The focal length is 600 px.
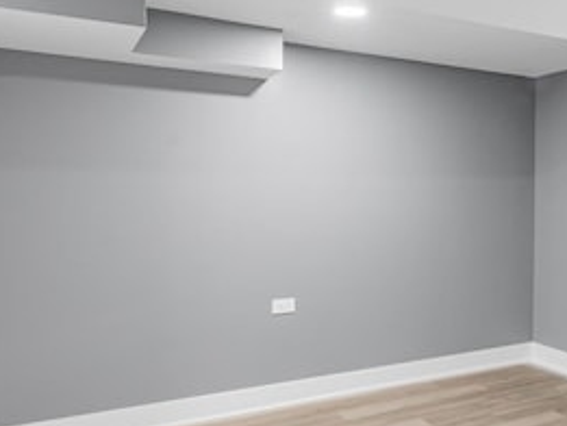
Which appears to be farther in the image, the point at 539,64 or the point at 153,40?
the point at 539,64

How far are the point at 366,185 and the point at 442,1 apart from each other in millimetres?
2097

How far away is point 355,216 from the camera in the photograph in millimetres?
4373

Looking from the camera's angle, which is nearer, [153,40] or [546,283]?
[153,40]

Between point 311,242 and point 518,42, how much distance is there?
1.97 m

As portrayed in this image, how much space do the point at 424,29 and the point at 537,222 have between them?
7.01 ft

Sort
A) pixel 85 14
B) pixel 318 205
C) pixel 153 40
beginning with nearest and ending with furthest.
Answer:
pixel 85 14 < pixel 153 40 < pixel 318 205

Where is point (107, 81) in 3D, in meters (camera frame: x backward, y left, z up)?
(-3.89, 0.96, 0.77)

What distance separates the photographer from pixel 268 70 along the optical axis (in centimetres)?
386

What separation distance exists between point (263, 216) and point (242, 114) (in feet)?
2.24

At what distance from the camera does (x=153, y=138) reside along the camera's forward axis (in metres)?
3.97

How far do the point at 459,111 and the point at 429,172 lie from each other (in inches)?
22.3

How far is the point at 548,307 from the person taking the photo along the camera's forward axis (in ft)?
15.3

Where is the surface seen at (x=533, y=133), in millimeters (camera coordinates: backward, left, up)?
(-4812, -2140, 686)

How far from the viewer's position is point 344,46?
420 centimetres

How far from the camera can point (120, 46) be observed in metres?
3.50

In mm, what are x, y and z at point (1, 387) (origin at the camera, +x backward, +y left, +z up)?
(-3767, 1441, -938)

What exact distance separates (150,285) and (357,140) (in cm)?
166

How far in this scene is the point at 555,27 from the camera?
2600 millimetres

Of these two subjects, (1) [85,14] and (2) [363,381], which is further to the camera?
(2) [363,381]

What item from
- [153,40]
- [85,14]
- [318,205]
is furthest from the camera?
[318,205]

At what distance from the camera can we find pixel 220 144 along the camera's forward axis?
13.4 ft

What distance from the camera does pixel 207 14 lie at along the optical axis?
3616mm
